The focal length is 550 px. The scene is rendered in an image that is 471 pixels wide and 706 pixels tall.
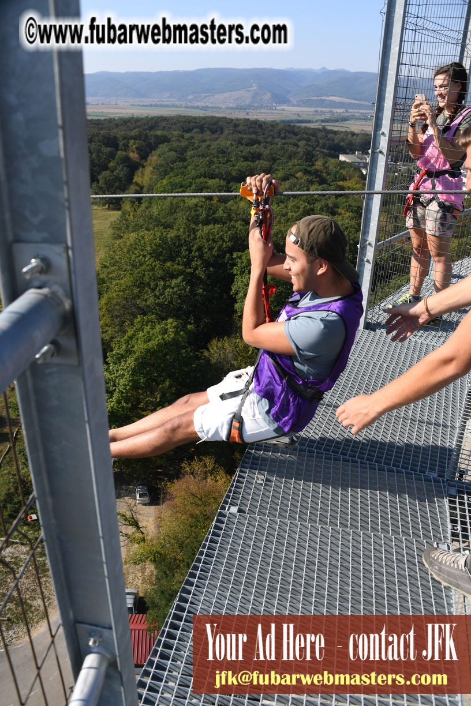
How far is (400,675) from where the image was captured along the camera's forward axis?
2.71 meters

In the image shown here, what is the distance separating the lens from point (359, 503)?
3812 mm

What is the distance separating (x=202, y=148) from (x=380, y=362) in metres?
62.8

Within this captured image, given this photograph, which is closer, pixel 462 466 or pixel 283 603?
pixel 283 603

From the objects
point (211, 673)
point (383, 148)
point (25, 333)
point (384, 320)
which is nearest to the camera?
point (25, 333)

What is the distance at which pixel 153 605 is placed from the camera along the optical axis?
17.2 meters

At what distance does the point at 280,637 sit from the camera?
2.86 meters

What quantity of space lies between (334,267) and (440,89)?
2873mm

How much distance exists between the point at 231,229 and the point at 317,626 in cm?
3483

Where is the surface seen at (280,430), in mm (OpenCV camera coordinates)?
(268, 460, 3275)

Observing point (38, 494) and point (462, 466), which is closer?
point (38, 494)

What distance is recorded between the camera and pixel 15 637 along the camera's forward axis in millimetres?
18562

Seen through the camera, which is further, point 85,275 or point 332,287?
point 332,287

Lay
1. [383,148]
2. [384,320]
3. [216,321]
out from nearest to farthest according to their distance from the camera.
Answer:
[383,148], [384,320], [216,321]

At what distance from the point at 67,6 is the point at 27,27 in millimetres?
69

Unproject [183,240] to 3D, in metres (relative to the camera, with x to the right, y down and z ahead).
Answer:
(-3.24, -6.99, 34.25)

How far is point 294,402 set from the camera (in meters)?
3.20

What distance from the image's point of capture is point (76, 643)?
1311mm

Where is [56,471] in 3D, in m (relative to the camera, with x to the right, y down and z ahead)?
(-0.37, 0.24, 1.14)

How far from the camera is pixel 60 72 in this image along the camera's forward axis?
846mm

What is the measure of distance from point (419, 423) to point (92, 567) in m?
3.99

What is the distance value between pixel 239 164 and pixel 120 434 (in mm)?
55848

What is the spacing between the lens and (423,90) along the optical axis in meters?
5.43
